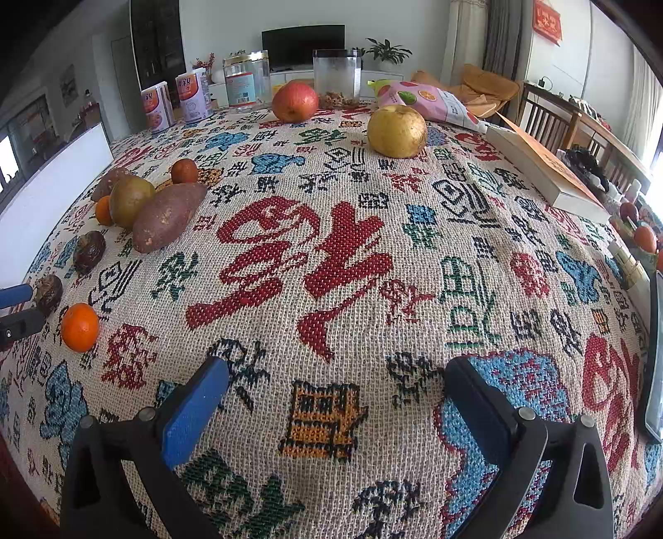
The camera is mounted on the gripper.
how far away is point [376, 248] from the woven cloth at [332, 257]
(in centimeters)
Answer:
The distance is about 2.9 cm.
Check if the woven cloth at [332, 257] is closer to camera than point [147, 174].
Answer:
yes
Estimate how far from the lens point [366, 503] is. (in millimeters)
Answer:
Its depth is about 74 mm.
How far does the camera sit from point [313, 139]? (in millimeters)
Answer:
274 mm.
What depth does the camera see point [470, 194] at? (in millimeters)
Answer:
Point [470, 194] sits about 196 mm away.
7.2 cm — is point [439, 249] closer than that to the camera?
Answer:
no
